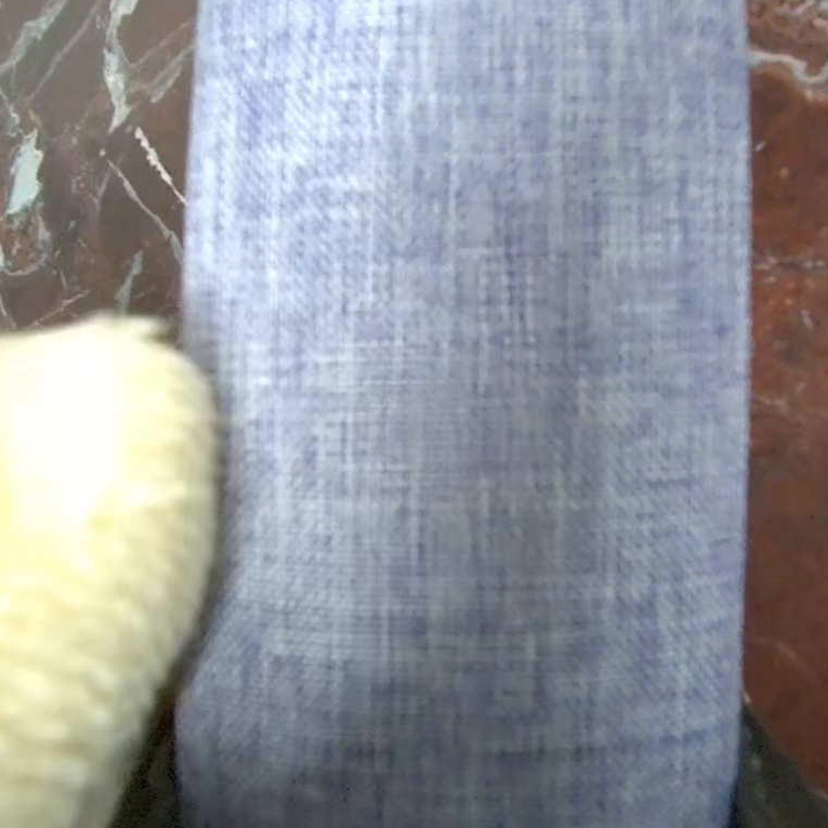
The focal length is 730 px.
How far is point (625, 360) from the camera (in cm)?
7.1
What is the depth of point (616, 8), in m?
0.07
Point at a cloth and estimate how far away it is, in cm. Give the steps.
Position in the image: (471, 159)
Edge pixels: (204, 369), (745, 379)
Apparent span = √((745 − 204)² + (379 − 369)²) = 541 px
Actual span ≈ 5.6 cm
Depth = focal length × actual span ÷ apparent span = 730 × 5.6 ÷ 541 = 7.6 cm
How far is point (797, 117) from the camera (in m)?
0.10
